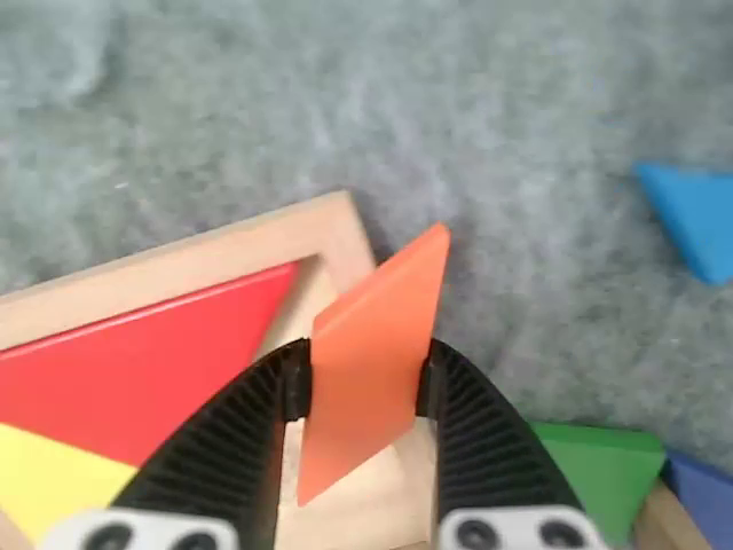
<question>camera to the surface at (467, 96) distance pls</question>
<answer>Approximately 0.108 metres.</answer>
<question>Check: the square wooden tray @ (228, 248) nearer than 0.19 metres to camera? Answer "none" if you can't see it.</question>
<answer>Yes.</answer>
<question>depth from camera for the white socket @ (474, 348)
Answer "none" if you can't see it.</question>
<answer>none</answer>
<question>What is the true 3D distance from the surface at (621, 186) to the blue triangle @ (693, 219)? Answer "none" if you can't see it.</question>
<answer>Approximately 0.016 metres.</answer>
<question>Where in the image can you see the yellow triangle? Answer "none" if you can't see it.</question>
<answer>(41, 482)</answer>
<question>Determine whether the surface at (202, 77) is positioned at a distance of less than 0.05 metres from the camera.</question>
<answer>No.</answer>
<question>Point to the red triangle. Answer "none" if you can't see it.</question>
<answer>(150, 345)</answer>
